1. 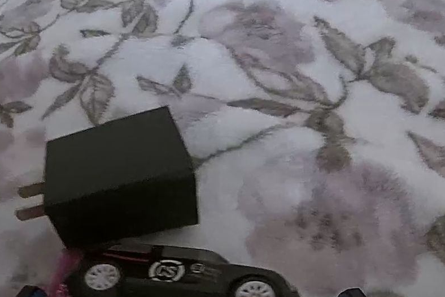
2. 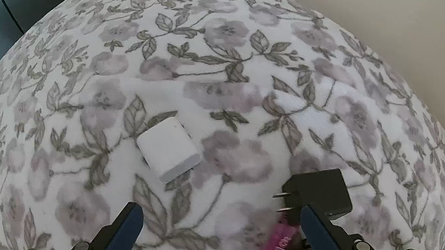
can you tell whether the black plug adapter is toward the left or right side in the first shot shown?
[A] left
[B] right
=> [A] left
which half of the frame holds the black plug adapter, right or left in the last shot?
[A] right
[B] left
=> [A] right
